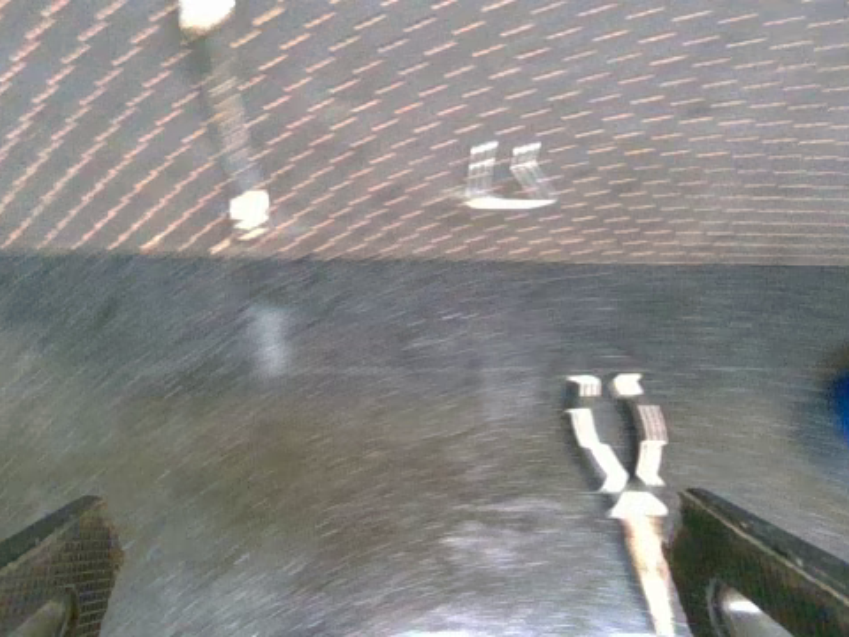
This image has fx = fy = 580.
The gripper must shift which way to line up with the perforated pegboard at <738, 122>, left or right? Right!
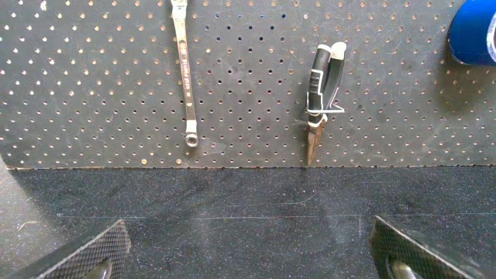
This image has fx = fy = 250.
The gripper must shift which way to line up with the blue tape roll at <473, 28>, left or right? Right!
